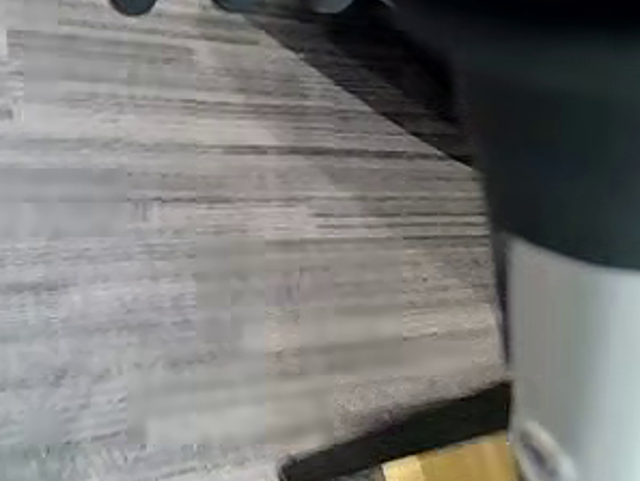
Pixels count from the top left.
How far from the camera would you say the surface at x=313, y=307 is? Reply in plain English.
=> The camera is 63.1 cm from the surface at x=313, y=307.
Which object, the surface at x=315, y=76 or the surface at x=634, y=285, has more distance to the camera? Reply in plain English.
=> The surface at x=315, y=76, it's more distant.
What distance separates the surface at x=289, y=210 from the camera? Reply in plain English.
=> Its depth is about 66.9 cm.
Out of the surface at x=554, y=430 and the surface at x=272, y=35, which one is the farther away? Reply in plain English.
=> Probably the surface at x=272, y=35.
